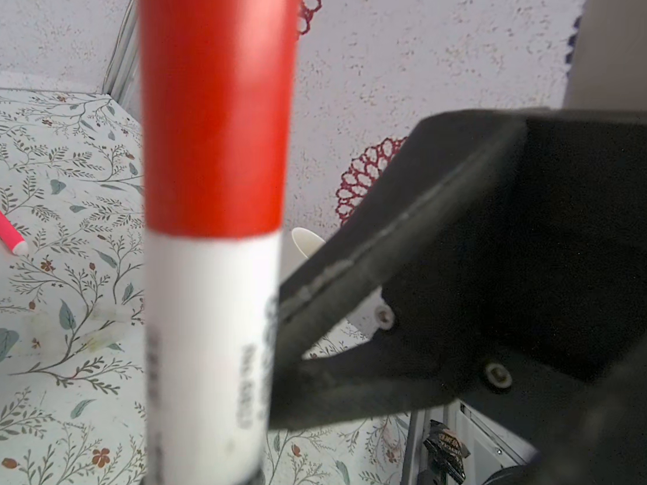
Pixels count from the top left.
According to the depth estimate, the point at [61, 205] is 396 mm from the camera.
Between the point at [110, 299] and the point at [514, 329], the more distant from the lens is the point at [110, 299].
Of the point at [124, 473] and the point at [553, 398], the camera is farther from the point at [124, 473].
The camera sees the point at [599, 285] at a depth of 100 mm.
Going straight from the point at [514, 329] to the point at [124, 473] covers 273 mm.
